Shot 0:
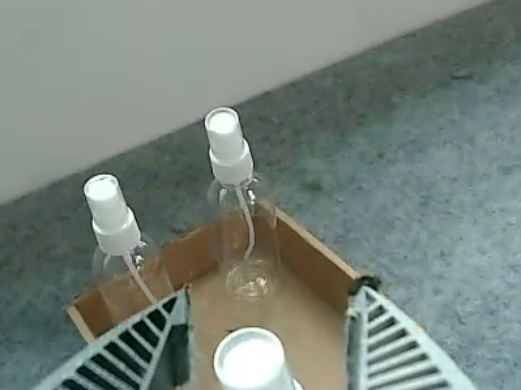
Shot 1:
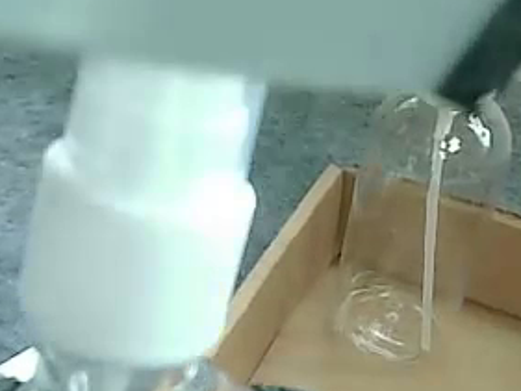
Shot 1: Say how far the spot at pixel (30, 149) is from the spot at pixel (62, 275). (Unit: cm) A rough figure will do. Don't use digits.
Thirty-one centimetres
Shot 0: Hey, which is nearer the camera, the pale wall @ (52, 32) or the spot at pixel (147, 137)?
The pale wall @ (52, 32)
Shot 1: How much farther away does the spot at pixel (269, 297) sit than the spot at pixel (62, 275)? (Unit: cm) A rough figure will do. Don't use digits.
Nineteen centimetres
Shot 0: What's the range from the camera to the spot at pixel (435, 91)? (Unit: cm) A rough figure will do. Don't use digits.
Fifty-six centimetres
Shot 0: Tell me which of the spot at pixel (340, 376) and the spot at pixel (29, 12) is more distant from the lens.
The spot at pixel (29, 12)
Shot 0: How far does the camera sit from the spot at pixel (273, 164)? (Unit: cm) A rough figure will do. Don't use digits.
Fifty-one centimetres
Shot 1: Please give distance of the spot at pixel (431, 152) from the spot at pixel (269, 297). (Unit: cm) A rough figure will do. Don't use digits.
Seven centimetres
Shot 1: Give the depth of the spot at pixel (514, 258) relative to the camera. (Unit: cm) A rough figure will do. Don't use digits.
Thirty centimetres
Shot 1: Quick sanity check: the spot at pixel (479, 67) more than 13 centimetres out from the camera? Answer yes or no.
No
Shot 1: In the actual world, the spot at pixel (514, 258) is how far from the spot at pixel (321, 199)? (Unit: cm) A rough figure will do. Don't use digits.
Seven centimetres
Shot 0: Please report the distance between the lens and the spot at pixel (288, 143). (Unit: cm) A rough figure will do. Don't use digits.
Fifty-two centimetres
